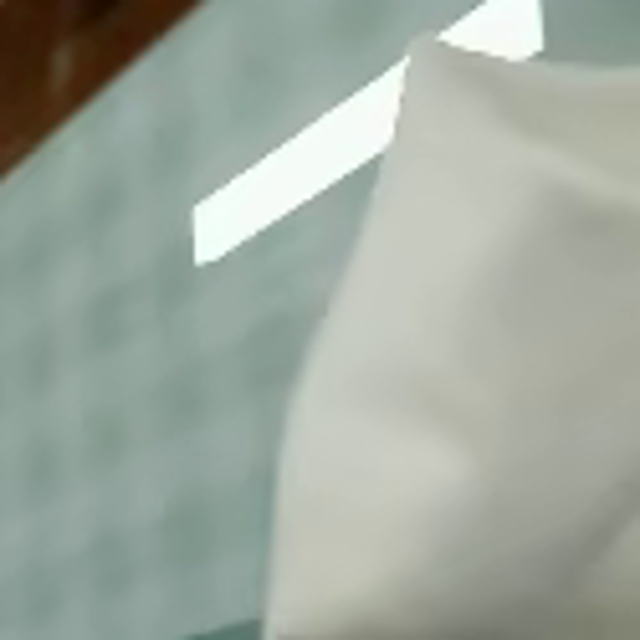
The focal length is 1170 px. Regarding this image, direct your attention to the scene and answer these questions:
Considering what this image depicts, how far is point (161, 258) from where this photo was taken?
721mm

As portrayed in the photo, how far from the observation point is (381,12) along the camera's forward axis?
1.956 feet

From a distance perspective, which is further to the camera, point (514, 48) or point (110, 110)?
point (110, 110)

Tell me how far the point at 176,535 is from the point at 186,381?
88mm

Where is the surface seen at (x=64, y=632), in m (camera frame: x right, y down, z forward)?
(-0.162, 0.197, 0.728)

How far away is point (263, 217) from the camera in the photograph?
2.119ft

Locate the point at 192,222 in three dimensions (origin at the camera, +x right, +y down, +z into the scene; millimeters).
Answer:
(-75, -56, 701)

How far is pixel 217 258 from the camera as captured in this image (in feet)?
2.209

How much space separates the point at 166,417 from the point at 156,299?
0.077 metres

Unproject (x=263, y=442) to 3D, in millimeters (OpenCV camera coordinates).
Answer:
(-30, 64, 614)

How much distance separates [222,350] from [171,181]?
0.127m

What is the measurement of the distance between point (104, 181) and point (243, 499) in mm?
264

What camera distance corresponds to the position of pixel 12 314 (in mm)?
836

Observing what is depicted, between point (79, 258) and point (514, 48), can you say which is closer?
point (514, 48)

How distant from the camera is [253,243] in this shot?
64.9 centimetres

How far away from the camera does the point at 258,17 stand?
66.8 cm

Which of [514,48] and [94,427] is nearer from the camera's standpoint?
[514,48]

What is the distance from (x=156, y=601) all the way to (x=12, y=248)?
309 millimetres

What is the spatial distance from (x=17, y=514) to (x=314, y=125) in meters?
0.349

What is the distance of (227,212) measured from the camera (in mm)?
671

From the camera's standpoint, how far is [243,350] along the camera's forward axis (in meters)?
0.641
